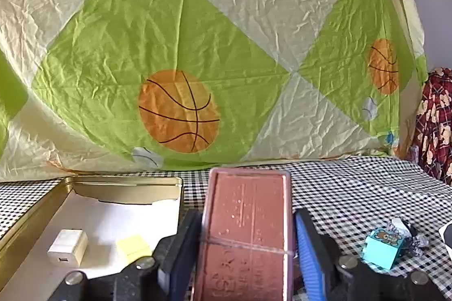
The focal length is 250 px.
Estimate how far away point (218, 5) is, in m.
0.42
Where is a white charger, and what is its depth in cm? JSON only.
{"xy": [67, 247], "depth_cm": 19.7}
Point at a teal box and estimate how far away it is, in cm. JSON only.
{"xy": [381, 247], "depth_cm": 23.3}
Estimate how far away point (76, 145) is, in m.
0.41
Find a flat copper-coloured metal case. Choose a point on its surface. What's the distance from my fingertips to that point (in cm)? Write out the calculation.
Where the fingertips would meet: at (245, 217), depth: about 13.1 cm
Flat copper-coloured metal case: at (246, 252), depth: about 10.0 cm
Forward = object depth - fingertip depth = 10.0 - 13.1 = -3.1 cm
Right of the fingertips: about 0.0 cm
Down from the fingertips: about 0.8 cm
Distance = sqrt(forward^2 + right^2 + down^2) = sqrt((-3.1)^2 + 0.0^2 + 0.8^2) = 3.2 cm
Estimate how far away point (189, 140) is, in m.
0.47
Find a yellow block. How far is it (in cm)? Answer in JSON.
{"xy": [134, 247], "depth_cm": 21.8}
